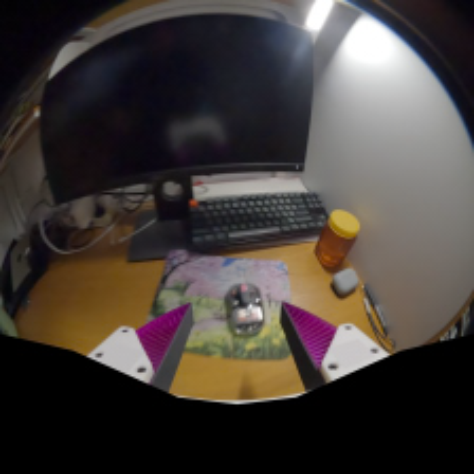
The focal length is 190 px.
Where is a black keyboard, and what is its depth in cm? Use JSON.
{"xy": [261, 219], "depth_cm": 42.4}
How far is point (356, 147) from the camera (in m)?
0.318
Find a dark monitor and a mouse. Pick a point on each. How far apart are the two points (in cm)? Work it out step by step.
Dark monitor: at (197, 94), depth ~ 21.8 cm
Mouse: at (244, 305), depth ~ 28.8 cm
Offset in the image plane ~ 34.1 cm
Depth offset = 28.8 - 21.8 = 7.0 cm
Straight-line distance = sqrt(offset in the image plane**2 + depth offset**2) = sqrt(34.1**2 + 7.0**2) = 34.8 cm
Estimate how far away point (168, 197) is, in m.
0.431
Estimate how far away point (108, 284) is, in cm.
33.1
